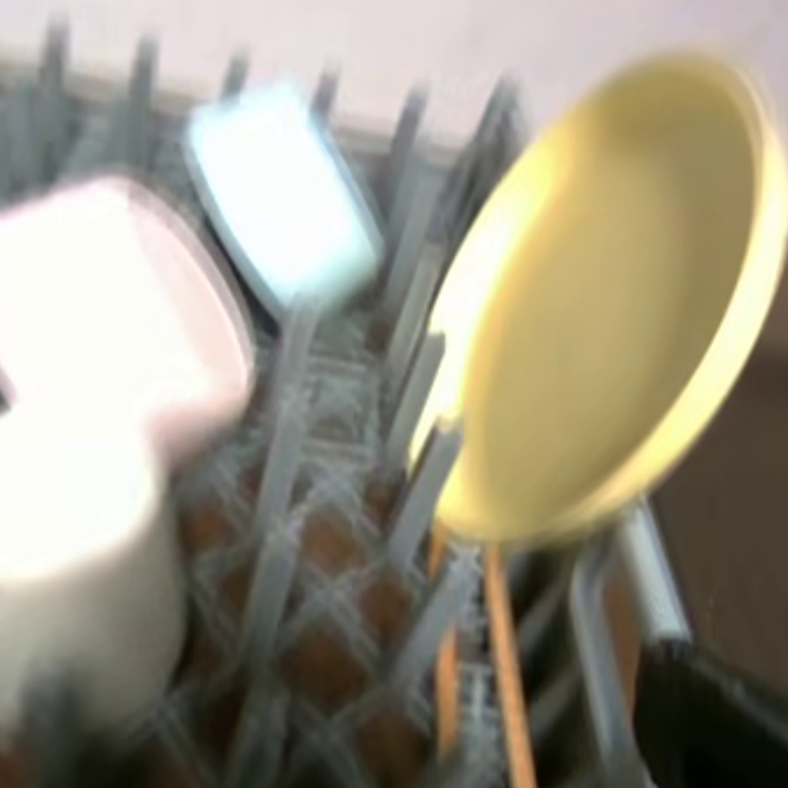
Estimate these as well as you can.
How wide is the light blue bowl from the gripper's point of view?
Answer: 6.3 centimetres
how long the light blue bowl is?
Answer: 10.3 centimetres
